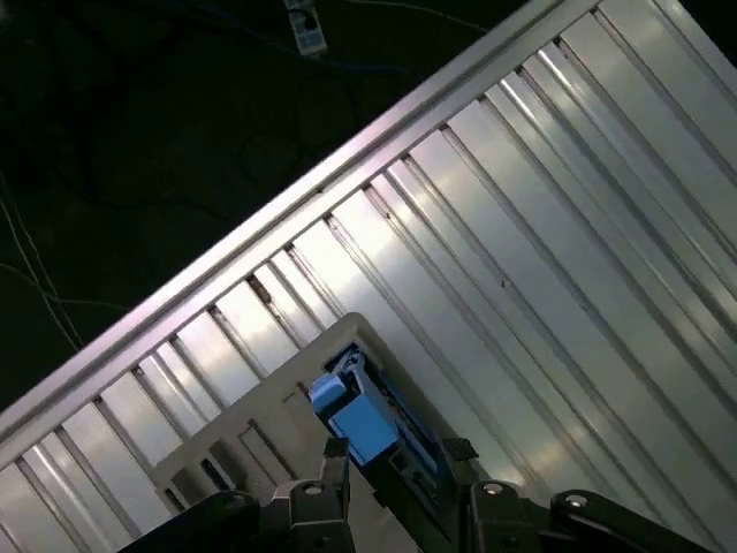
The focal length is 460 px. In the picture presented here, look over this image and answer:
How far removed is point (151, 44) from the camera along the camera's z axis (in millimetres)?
1226

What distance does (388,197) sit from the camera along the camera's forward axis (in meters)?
0.372

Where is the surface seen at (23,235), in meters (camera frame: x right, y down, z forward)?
(-0.934, -0.130, 1.229)

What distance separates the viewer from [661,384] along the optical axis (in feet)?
1.182

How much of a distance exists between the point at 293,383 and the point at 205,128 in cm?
106.3

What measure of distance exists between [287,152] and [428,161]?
0.912 metres

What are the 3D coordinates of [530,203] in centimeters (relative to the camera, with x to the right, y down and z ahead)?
(13.3, -6.5, 36.9)

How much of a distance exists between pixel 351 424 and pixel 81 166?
1331mm

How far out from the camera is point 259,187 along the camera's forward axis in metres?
1.209

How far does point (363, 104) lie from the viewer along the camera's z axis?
3.976 feet

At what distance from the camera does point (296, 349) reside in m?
0.365

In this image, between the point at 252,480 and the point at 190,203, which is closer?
the point at 252,480

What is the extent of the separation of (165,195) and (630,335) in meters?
1.170

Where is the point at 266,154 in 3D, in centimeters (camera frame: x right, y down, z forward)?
(-26.6, -34.1, 121.1)

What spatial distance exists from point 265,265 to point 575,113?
282 millimetres

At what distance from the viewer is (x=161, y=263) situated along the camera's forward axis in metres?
1.213

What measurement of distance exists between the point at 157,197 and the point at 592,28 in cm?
112.8

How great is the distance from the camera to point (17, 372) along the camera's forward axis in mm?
1224

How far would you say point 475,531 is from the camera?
0.102 m

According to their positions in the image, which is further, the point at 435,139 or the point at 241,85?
the point at 241,85

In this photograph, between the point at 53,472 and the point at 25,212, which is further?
the point at 25,212
